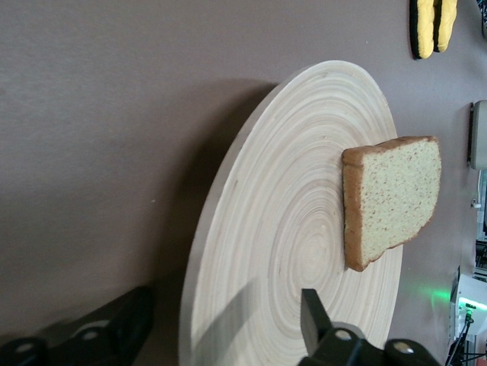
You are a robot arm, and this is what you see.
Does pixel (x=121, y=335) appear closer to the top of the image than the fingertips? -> No.
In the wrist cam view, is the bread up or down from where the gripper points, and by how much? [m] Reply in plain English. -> The up/down move of the end effector in its own frame that lines it up with the bread is 0.040 m up.
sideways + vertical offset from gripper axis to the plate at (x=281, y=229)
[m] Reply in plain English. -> Aligning the claw with the plate at (x=281, y=229) in the tool frame takes 0.035 m to the right and 0.029 m up.
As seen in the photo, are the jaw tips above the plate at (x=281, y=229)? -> No.
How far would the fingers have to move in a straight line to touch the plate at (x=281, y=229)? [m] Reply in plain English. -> Measured from the fingertips, the plate is 0.062 m away.
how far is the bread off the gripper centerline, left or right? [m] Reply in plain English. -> Relative to the jaws, the side-to-side position of the bread is 0.155 m to the right.
